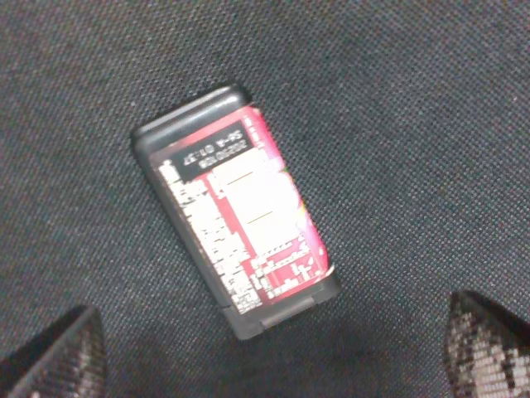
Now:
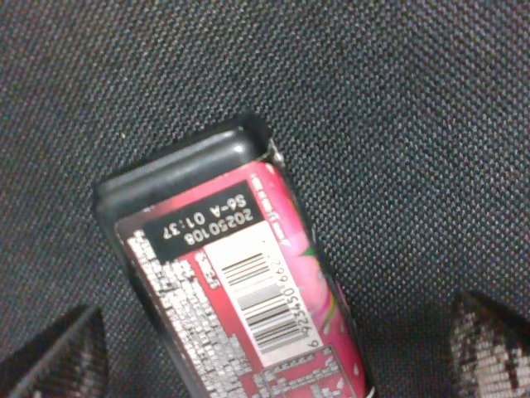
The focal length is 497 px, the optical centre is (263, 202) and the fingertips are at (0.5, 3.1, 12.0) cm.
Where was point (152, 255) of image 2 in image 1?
[177, 178]
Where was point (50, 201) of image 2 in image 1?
[73, 160]
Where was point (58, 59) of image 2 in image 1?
[79, 45]
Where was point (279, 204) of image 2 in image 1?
[264, 136]
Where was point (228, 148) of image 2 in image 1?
[227, 98]
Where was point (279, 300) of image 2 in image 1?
[266, 205]
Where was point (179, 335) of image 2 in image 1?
[197, 235]
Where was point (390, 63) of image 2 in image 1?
[331, 39]
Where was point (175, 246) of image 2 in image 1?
[192, 170]
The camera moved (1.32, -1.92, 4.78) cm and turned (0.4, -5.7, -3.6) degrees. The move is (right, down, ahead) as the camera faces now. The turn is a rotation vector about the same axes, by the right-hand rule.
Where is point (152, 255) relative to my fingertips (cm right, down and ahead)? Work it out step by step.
Match in image 1: (177, 178)
Lens distortion: small
Without the rotation = (177, 178) rotated by (-0.4, 5.7, 3.6) degrees = (229, 178)
Shift in x = 229 - 152 = 77 px
Pixels from centre = 229 - 263 = -34 px
Depth = (focal length * move right - pixels from centre * move ahead) / shift = (497 * 1.32 - (-34) * 4.78) / 77 = (656.04 - (-162.52)) / 77 = 818.56 / 77 = 10.6 cm
Right of the camera = (x - centre x) * depth / focal length = (152 - 263) * 10.6 / 497 = -2.4 cm
Down from the camera = (y - centre y) * depth / focal length = (255 - 202) * 10.6 / 497 = 1.1 cm
Offset = (right, down, depth) - fingertips = (-2.4, 1.1, 10.6) - (0.5, 3.1, 12.0) = (-2.9, -2.0, -1.4) cm
Is that point where the fingertips would close? no
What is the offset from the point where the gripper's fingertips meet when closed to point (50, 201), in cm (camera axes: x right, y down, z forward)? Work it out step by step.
Match in image 1: (73, 160)
Lens distortion: small
Without the rotation = (73, 160) rotated by (-0.4, 5.7, 3.6) degrees = (131, 155)
Shift in x = 131 - 50 = 81 px
Pixels from centre = 131 - 263 = -132 px
Depth = (focal length * move right - pixels from centre * move ahead) / shift = (497 * 1.32 - (-132) * 4.78) / 81 = (656.04 - (-630.96)) / 81 = 1287 / 81 = 15.9 cm
Right of the camera = (x - centre x) * depth / focal length = (50 - 263) * 15.9 / 497 = -6.8 cm
Down from the camera = (y - centre y) * depth / focal length = (201 - 202) * 15.9 / 497 = 0.0 cm
Offset = (right, down, depth) - fingertips = (-6.8, 0.0, 15.9) - (0.5, 3.1, 12.0) = (-7.3, -3.1, 3.9) cm
Is that point where the fingertips would close? no
